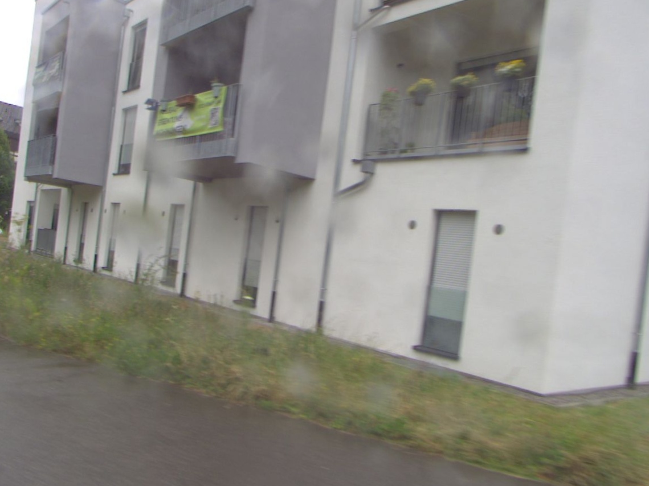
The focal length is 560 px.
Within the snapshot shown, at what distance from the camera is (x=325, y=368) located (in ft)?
24.5

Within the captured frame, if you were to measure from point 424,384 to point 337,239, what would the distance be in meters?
4.81

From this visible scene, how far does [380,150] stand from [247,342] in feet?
18.2

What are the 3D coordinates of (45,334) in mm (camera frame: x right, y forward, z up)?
(-3918, 7526, -1244)

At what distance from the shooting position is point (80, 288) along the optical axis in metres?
14.8

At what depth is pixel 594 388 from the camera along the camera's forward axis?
9540 millimetres

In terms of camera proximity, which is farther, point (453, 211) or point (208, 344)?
point (453, 211)

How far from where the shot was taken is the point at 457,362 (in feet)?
30.6

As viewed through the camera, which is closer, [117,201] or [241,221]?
[241,221]

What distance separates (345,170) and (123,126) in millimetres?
11979

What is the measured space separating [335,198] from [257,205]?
280cm

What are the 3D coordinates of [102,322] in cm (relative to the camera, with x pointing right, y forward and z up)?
(-321, 781, -111)

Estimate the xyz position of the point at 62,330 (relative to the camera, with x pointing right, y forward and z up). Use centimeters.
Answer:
(-356, 730, -114)

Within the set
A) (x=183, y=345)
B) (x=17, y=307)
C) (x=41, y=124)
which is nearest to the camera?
(x=183, y=345)

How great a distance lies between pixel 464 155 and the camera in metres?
9.71

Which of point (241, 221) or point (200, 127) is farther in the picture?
point (241, 221)

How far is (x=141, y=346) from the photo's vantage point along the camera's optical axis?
7.05m

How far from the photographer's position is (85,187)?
2219 cm

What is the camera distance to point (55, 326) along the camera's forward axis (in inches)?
297

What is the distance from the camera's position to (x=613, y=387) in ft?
32.9

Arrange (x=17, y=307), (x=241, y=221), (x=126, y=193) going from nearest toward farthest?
(x=17, y=307) < (x=241, y=221) < (x=126, y=193)

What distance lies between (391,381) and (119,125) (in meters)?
16.5

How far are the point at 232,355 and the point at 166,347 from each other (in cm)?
108
